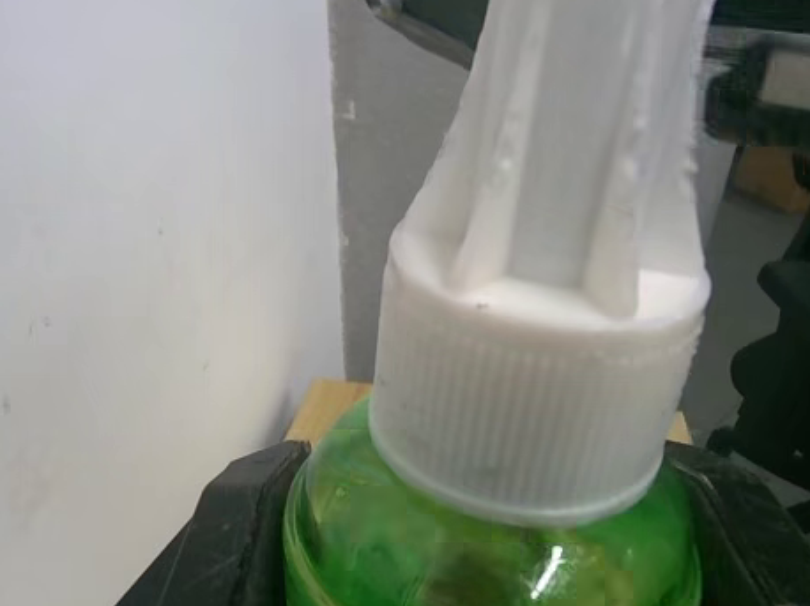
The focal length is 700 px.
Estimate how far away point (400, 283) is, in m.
0.06
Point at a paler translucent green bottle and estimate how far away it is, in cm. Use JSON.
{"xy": [496, 582], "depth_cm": 6.2}
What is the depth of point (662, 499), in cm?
6.8
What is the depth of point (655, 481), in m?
0.07
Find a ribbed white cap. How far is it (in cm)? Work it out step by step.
Pixel: (545, 285)
Opposite edges: (396, 228), (703, 260)
Size in the image = sqrt((703 - 396)^2 + (260 - 228)^2) = 309 px
True size ≈ 2.6 cm
Distance from the camera = focal length * true size / size in the image = 700 * 2.6 / 309 = 5.9 cm
